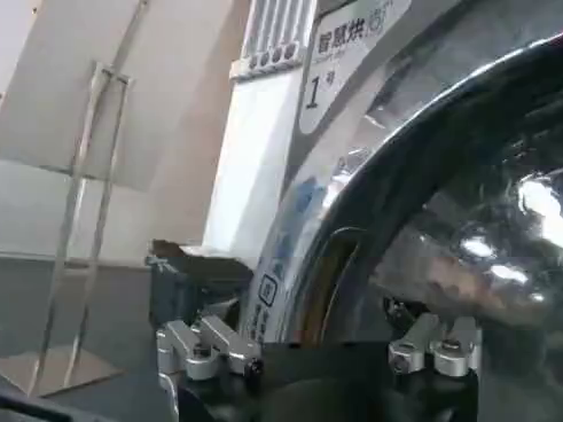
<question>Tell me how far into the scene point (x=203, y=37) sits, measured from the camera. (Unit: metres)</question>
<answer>approximately 1.54 meters</answer>
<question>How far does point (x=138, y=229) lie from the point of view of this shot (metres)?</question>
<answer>approximately 3.41 meters</answer>
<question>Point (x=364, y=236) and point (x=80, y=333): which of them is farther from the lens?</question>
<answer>point (x=80, y=333)</answer>
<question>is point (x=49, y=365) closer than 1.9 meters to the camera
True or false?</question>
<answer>true</answer>
